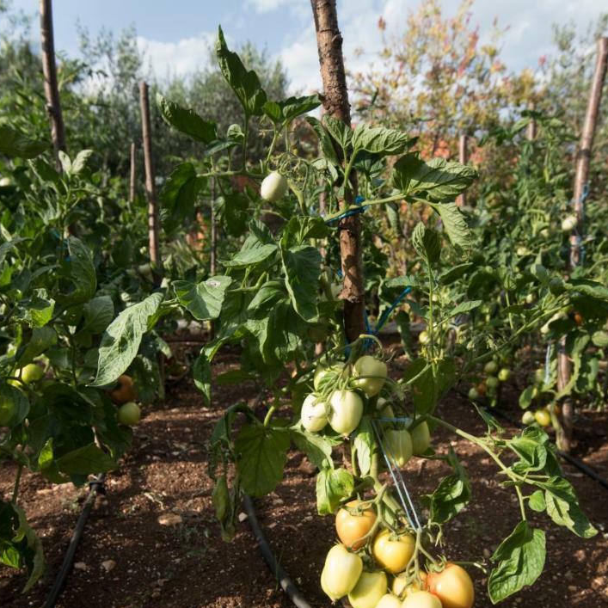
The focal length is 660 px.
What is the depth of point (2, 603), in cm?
107.7
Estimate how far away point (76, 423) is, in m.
0.858
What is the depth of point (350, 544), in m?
0.782
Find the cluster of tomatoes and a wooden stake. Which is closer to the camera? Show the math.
Cluster of tomatoes: pixel (375, 523), depth ≈ 76.1 cm
Wooden stake: pixel (580, 218), depth ≈ 163.5 cm
Compare the depths: 76.1 < 163.5
Closer: cluster of tomatoes
